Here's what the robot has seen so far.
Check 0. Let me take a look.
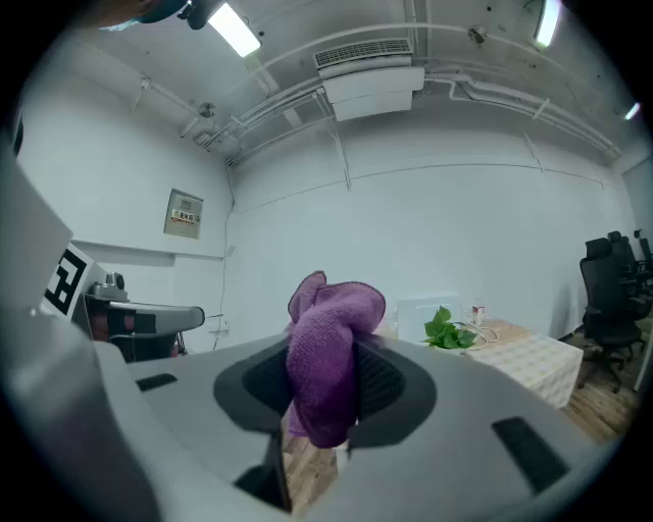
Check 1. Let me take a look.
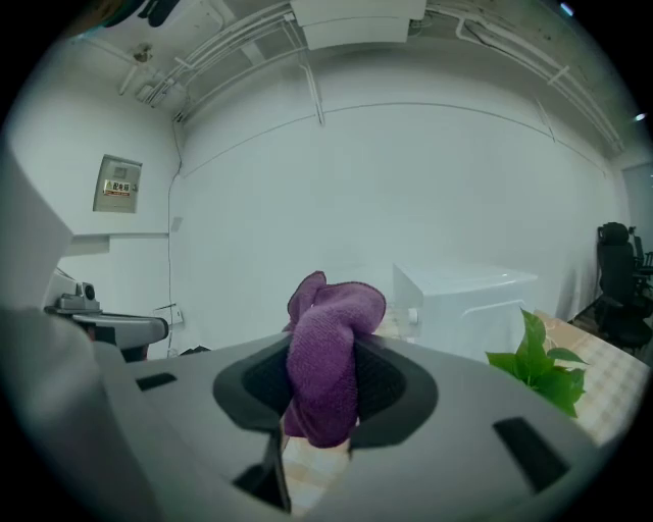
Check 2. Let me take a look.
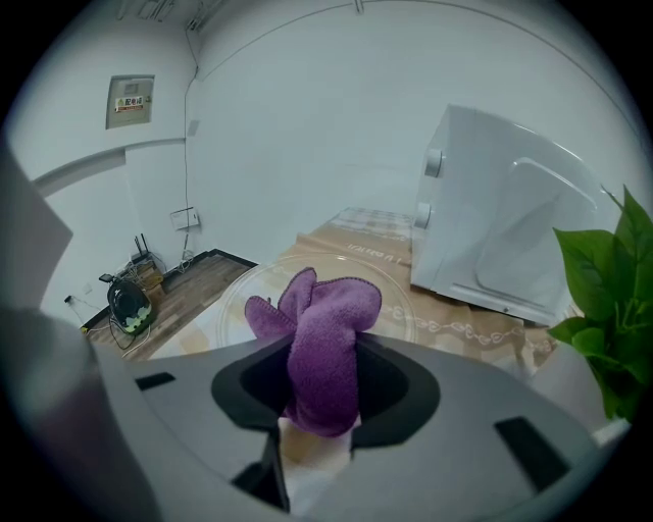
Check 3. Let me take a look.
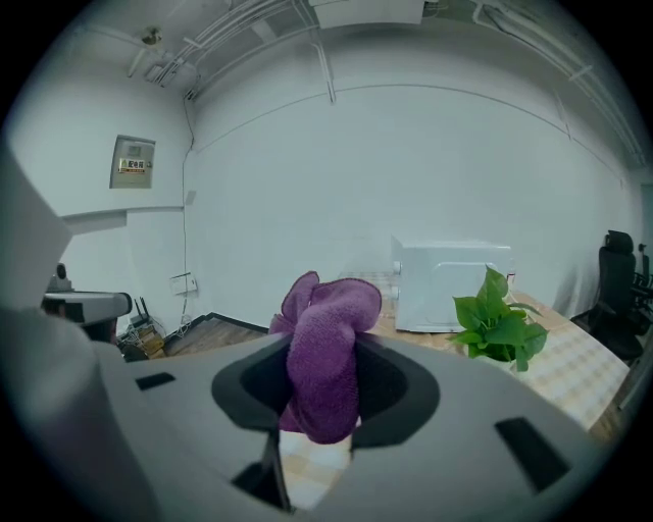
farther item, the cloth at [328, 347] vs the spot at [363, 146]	The spot at [363, 146].
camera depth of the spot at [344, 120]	0.88 meters.
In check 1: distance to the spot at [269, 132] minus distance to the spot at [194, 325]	-0.42 meters.
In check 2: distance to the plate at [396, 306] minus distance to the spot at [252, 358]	0.13 meters.
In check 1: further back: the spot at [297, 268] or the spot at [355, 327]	The spot at [297, 268].
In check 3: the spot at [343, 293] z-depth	0.10 meters.
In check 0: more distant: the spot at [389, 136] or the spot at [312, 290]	The spot at [389, 136].
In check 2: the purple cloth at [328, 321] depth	0.09 meters.
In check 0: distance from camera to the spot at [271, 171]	1.89 meters.
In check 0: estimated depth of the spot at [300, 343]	0.07 meters.
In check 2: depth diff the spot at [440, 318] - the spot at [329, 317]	0.08 meters.
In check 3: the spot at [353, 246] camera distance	1.06 meters.
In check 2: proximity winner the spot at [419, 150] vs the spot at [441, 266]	The spot at [441, 266].
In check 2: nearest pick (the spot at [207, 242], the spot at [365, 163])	The spot at [365, 163].
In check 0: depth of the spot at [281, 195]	1.80 meters.
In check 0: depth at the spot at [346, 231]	1.49 meters.
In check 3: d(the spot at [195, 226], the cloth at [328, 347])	2.16 meters.
